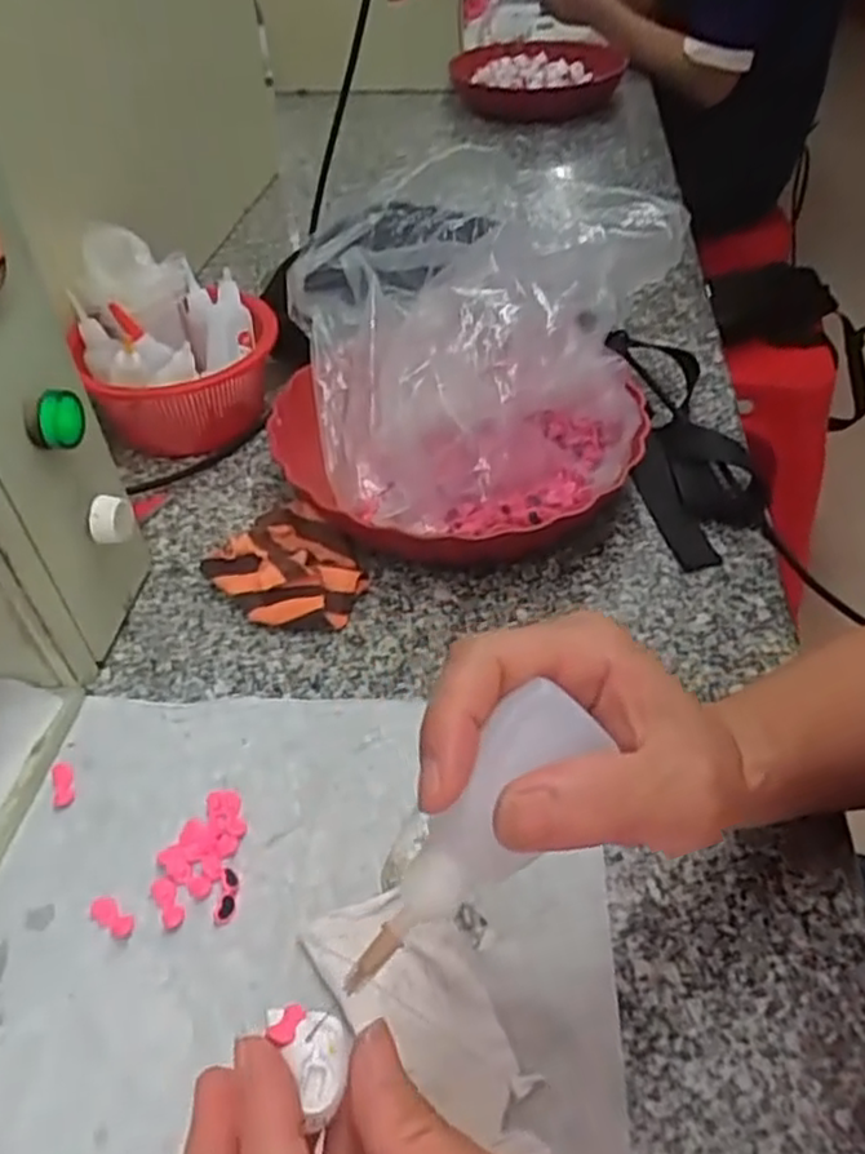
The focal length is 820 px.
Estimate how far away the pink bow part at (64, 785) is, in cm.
41.4
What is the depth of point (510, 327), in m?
0.513
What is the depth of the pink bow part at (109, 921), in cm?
36.3
